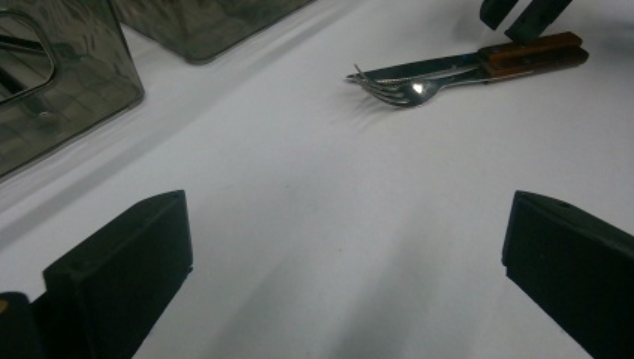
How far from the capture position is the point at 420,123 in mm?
192

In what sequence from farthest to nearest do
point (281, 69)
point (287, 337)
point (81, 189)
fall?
point (281, 69)
point (81, 189)
point (287, 337)

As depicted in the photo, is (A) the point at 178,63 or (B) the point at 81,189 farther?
(A) the point at 178,63

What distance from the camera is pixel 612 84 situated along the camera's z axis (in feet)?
0.780

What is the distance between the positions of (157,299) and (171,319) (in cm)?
5.4

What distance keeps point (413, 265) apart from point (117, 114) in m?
0.166

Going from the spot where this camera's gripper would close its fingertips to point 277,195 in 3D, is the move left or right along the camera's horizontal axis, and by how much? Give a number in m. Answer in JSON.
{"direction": "left", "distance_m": 0.029}

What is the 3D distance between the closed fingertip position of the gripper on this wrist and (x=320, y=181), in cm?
4.7

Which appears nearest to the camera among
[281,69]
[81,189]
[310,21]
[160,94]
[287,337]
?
[287,337]

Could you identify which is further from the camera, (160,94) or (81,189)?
(160,94)

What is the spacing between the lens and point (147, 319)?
6.6 cm

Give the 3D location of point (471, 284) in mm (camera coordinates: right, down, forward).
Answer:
(65, 45, 135)

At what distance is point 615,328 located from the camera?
6.0 centimetres

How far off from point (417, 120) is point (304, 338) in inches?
5.37

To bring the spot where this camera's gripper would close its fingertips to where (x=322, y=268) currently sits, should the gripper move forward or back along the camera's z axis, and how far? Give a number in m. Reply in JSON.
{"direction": "forward", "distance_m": 0.020}

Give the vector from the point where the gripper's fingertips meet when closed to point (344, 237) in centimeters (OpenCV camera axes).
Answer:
(0.2, 1.9, 3.0)

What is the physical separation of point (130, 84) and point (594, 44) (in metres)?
0.357

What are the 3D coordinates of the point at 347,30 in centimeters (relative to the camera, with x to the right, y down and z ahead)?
(2.4, -11.3, 24.6)

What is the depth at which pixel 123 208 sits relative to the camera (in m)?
0.140

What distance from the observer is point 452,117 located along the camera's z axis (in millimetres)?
198

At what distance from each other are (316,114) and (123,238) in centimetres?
14.0

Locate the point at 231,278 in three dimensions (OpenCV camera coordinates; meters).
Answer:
(-0.033, 0.039, 0.126)

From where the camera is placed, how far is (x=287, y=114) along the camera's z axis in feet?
0.607

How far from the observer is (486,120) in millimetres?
200

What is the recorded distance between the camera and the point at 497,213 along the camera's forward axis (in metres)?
0.158

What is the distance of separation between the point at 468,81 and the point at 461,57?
0.078ft

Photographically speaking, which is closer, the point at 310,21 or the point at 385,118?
the point at 385,118
